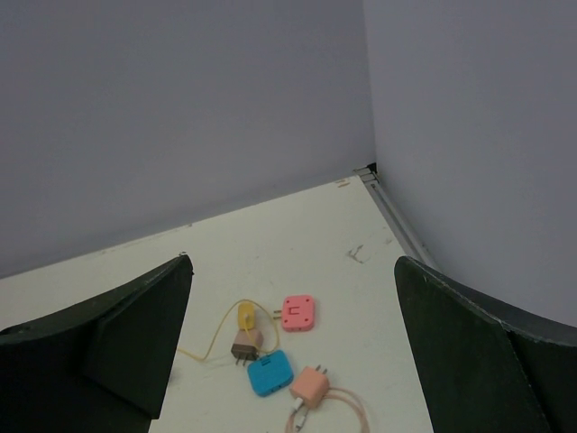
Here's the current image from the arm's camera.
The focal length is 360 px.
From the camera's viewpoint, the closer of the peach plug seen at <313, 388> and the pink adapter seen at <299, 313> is the peach plug.
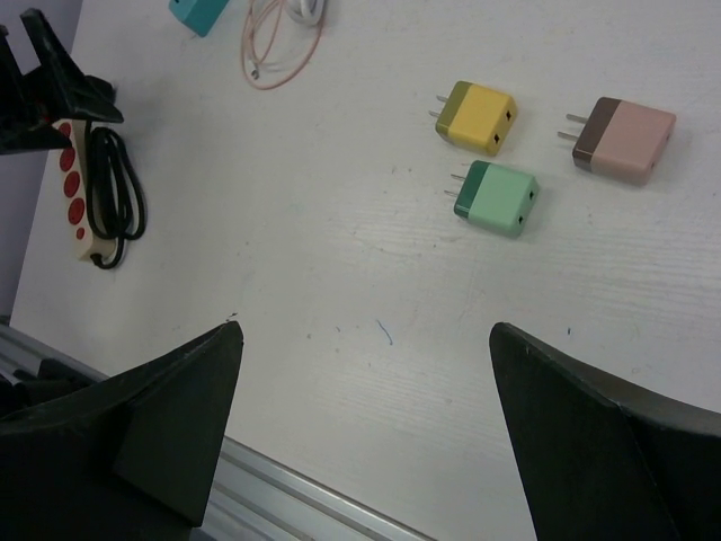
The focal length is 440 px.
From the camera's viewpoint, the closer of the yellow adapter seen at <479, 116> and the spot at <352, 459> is the yellow adapter seen at <479, 116>.
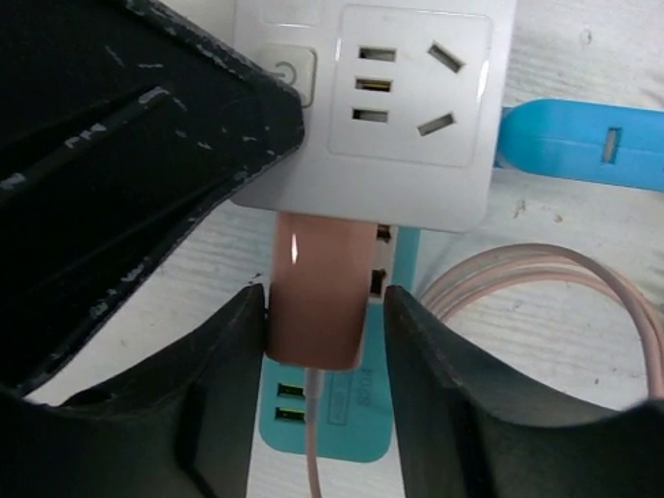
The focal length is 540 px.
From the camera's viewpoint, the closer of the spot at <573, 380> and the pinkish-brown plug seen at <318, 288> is the pinkish-brown plug seen at <318, 288>.
